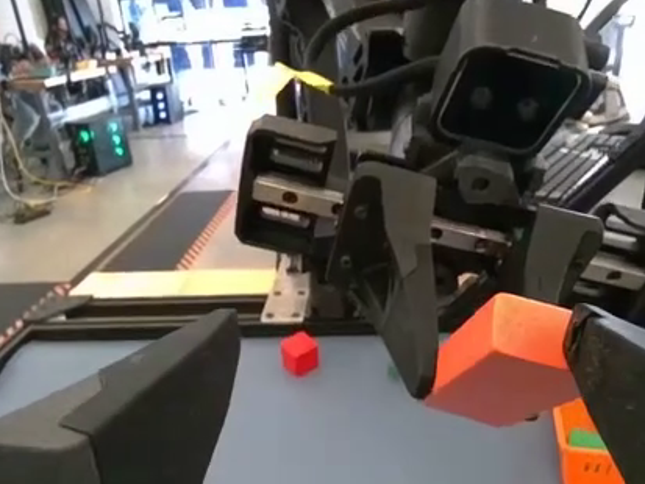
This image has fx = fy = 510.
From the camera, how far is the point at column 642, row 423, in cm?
7.8 cm
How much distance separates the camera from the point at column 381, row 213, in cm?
18.3 cm
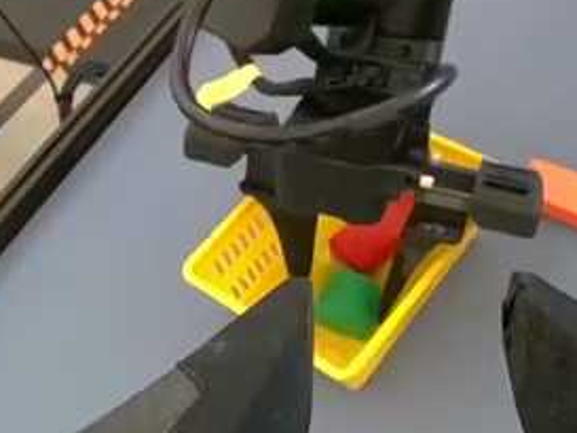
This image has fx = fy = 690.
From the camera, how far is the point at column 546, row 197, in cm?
41.4 cm
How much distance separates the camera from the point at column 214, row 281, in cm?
39.2 cm
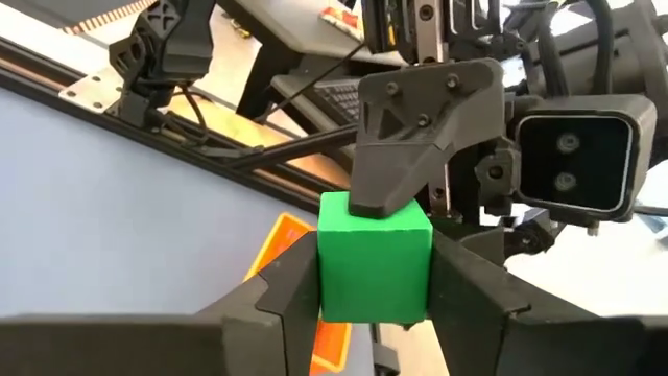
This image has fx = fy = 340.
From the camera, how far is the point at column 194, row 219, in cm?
40.3 cm
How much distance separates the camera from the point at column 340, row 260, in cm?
9.4 cm
